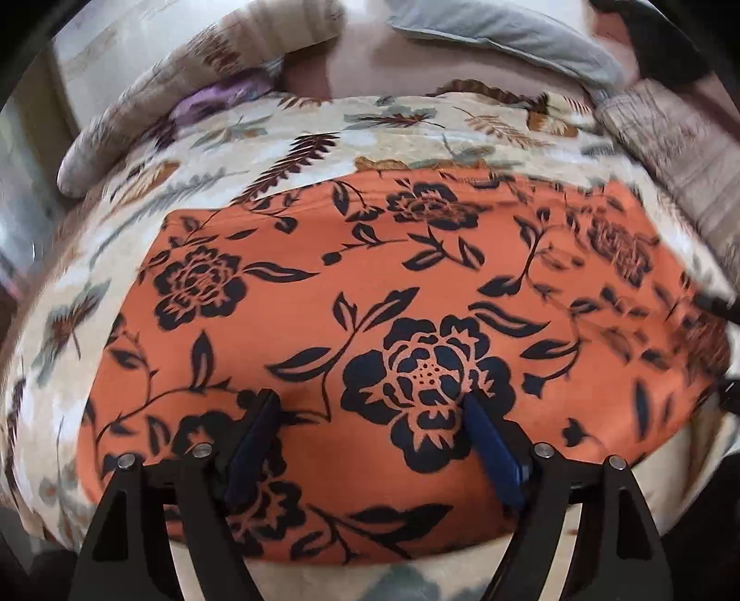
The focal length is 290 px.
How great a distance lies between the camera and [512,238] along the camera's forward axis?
0.554 feet

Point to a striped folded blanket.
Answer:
[670, 153]

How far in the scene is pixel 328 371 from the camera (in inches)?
4.87

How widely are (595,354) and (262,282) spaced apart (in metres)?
0.191

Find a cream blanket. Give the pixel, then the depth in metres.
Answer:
(287,138), 0.340 metres

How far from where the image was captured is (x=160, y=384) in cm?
11.8

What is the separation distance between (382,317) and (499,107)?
556 millimetres

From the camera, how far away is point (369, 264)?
16.0 cm

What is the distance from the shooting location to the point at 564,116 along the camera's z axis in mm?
397

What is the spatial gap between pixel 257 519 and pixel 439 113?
54.4cm

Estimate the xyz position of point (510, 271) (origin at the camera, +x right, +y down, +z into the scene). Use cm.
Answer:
(8.5, -2.7, 15.4)

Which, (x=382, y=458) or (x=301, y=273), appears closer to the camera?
(x=382, y=458)

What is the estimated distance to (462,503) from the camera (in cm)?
8.6

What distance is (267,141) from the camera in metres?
0.342

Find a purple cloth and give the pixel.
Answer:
(217,93)

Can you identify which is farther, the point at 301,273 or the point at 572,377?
the point at 301,273

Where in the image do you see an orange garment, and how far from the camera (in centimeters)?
(370,277), 15.5 centimeters

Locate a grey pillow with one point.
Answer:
(500, 33)

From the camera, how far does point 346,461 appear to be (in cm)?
9.8

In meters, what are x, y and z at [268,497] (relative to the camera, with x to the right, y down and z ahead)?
(-0.039, 0.069, 0.088)

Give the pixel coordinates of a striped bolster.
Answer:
(184, 93)

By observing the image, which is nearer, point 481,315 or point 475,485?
point 475,485

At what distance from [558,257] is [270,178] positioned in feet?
0.963
